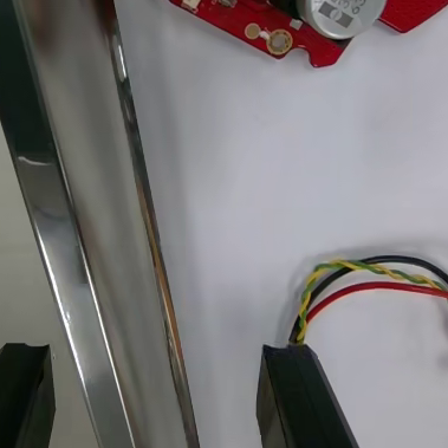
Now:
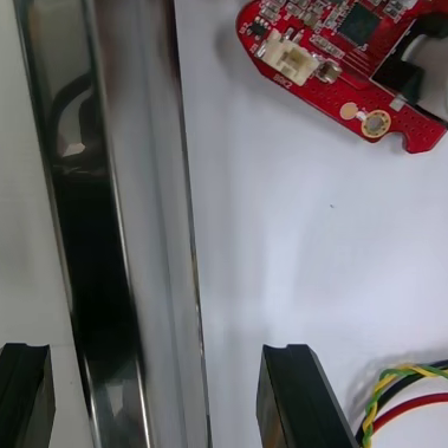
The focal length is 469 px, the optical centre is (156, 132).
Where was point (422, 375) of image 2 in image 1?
[351, 269]
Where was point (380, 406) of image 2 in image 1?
[313, 297]
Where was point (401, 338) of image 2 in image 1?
[331, 237]
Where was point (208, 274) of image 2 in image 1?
[158, 181]
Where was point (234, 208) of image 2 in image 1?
[173, 123]
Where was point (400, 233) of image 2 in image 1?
[320, 142]
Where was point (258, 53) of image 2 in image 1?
out of view
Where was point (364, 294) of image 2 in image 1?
[294, 198]
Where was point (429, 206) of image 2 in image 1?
[344, 116]
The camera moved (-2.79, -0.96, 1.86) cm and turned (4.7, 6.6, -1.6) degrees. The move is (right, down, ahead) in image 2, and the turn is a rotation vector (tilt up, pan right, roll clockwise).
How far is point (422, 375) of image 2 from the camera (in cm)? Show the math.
Same point in image 1: (351, 269)
Lens distortion: small
Without the rotation = (351, 269) rotated by (-4.7, -6.6, 1.6) degrees = (290, 310)
Shift in x = 290 - 422 = -132 px
Pixels from centre = 290 - 156 = 134 px
Depth = (focal length * move right - pixels from centre * move ahead) / shift = (469 * (-2.79) - 134 * 1.86) / (-132) = (-1308.51 - 249.24) / (-132) = -1557.75 / (-132) = 11.8 cm
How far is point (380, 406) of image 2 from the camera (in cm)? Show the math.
Same point in image 1: (313, 297)
Lens distortion: too large to triangulate
Depth: about 11.8 cm
